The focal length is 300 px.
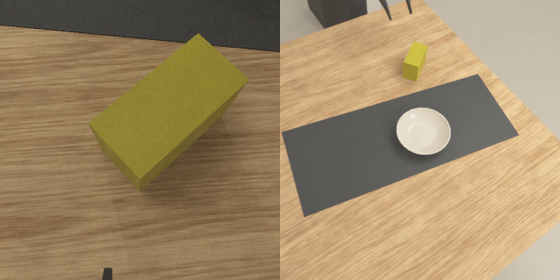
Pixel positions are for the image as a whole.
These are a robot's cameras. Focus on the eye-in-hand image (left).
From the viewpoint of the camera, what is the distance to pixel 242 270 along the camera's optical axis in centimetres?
24.8

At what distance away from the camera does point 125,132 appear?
20.2 cm

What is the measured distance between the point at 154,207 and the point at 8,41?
22.2cm

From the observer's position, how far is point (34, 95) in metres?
0.291

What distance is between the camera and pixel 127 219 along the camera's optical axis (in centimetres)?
25.9

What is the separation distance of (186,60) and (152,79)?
0.099ft

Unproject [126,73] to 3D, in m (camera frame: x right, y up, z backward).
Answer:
(-0.014, 0.066, -0.298)

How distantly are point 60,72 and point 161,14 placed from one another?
122 millimetres

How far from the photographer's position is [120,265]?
249mm

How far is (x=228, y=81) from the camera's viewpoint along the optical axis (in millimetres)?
213

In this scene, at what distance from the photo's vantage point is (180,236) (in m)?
0.255

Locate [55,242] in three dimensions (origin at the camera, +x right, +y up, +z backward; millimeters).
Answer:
(-71, -87, -254)

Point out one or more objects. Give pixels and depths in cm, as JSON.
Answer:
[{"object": "block", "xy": [167, 111], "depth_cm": 20.6}]

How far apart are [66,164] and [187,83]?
13.3 centimetres

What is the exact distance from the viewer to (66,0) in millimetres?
320
